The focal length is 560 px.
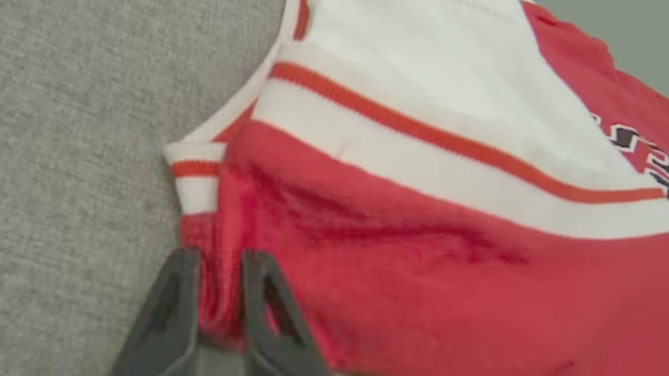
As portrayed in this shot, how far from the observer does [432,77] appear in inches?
6.82

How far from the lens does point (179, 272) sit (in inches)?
3.53

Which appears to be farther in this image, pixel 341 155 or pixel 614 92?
pixel 614 92

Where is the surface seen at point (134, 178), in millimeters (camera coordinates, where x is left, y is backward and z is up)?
(39, -107, 2)

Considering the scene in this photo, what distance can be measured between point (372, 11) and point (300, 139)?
86 millimetres

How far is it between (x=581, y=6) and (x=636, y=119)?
418 millimetres

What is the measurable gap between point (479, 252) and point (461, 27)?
95 millimetres

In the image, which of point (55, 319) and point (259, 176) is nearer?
point (55, 319)

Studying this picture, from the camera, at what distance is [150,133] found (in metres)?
0.12

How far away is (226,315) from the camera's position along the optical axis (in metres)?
0.10

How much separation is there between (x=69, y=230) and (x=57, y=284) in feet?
0.04

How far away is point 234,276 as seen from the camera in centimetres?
9.9

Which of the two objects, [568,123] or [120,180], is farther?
[568,123]

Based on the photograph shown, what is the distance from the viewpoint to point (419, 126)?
125mm

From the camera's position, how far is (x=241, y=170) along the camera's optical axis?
0.363ft

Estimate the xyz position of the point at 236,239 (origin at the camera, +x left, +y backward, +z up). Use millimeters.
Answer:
(18, -105, -10)

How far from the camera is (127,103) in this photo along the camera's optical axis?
0.385ft

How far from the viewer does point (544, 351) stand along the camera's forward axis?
12.8 cm

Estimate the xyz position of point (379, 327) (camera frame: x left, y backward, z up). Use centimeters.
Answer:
(-0.9, -11.2, -2.7)

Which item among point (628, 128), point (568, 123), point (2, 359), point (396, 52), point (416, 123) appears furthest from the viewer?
point (628, 128)

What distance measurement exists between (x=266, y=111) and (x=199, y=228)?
0.03 metres

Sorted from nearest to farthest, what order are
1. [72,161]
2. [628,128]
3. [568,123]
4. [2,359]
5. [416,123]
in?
[2,359]
[72,161]
[416,123]
[568,123]
[628,128]

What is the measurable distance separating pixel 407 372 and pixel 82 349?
6.4cm
